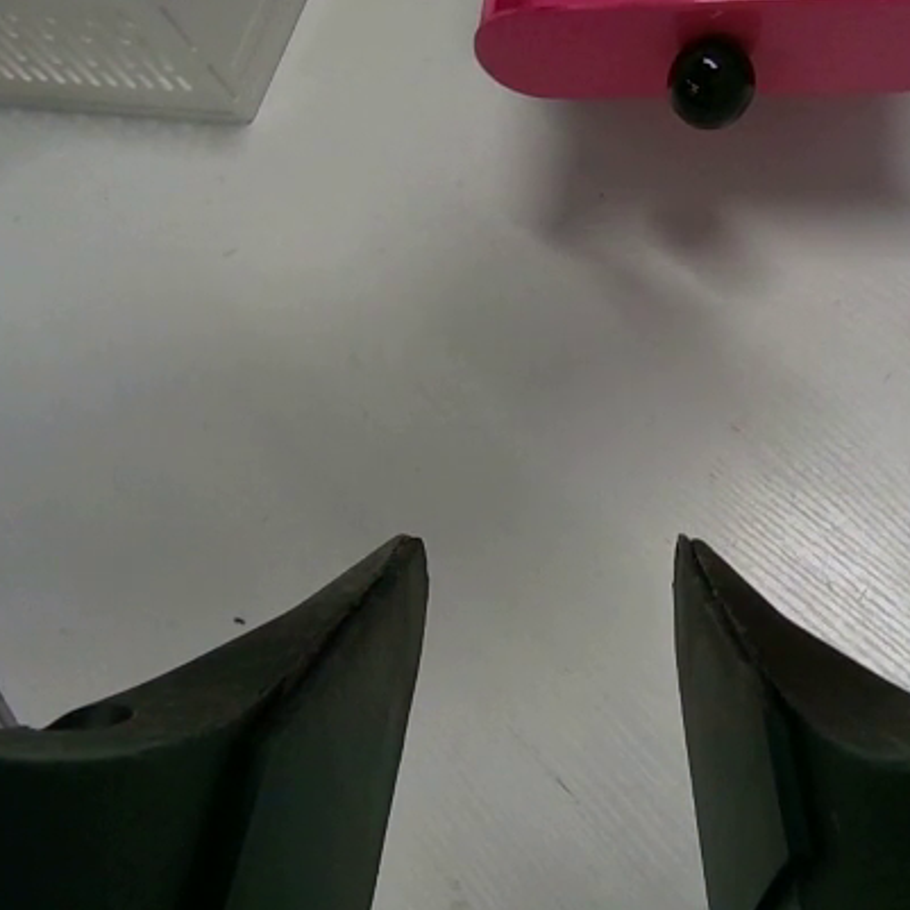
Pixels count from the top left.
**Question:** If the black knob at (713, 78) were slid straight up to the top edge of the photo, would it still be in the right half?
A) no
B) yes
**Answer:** B)

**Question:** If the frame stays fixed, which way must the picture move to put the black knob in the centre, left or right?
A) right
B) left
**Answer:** B)

